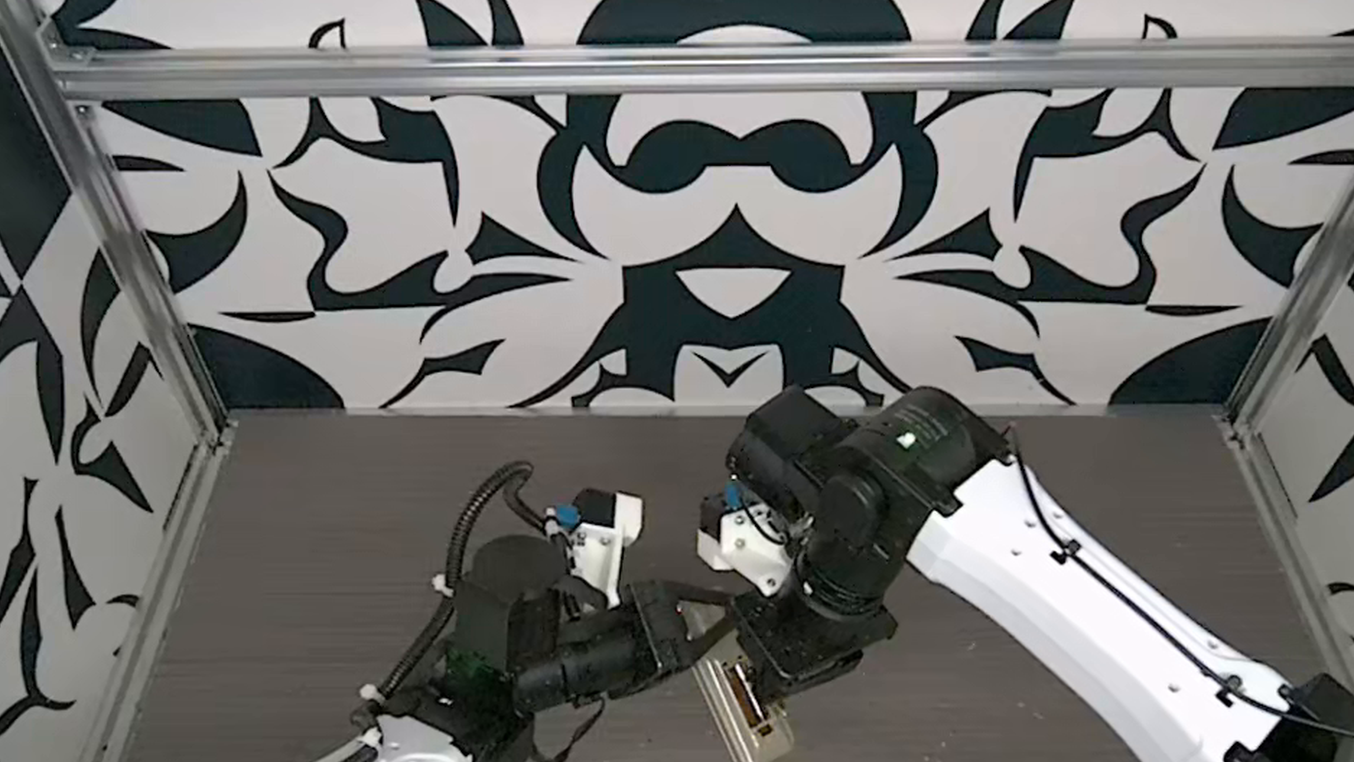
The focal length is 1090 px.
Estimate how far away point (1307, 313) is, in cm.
114.4
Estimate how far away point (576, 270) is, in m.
1.137
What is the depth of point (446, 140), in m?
1.024
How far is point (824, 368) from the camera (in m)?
1.234
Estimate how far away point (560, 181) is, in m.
1.068
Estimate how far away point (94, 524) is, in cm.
102.3
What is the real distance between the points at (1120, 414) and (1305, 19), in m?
0.439
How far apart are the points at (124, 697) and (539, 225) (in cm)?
61.4
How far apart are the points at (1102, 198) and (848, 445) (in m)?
0.673
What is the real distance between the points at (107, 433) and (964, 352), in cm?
89.6
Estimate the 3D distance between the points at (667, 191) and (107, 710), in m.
0.740
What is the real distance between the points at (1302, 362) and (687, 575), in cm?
81.5
